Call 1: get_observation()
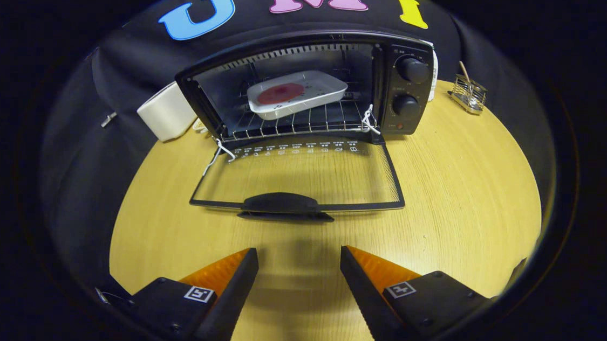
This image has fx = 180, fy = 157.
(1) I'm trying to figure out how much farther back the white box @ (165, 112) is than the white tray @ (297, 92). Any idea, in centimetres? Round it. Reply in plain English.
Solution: 9 cm behind.
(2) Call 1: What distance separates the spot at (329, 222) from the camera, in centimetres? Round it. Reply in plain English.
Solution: That's 20 cm.
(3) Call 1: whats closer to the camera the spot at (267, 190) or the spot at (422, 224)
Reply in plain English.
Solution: Should be the spot at (422, 224).
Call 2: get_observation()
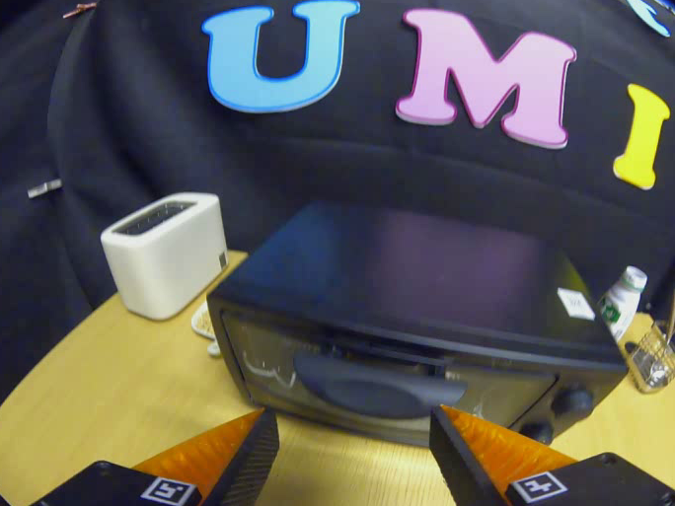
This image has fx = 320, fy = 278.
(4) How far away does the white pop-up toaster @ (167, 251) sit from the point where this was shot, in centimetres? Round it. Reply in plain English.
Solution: The white pop-up toaster @ (167, 251) sits about 42 cm away.
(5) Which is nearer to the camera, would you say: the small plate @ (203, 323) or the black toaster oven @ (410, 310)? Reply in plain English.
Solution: I'd say the black toaster oven.
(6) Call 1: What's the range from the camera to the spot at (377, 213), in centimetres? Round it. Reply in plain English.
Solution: I'd estimate 19 cm.
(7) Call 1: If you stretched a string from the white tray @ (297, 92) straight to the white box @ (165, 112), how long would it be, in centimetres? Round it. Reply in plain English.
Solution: About 35 cm apart.
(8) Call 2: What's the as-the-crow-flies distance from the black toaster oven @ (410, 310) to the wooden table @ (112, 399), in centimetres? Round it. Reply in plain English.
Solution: Close to 38 cm.
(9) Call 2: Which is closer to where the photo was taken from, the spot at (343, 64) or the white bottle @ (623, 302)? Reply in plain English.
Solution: The white bottle @ (623, 302) is closer to the camera.
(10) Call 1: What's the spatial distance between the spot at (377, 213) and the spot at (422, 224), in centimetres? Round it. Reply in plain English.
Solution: Roughly 6 cm in a straight line.
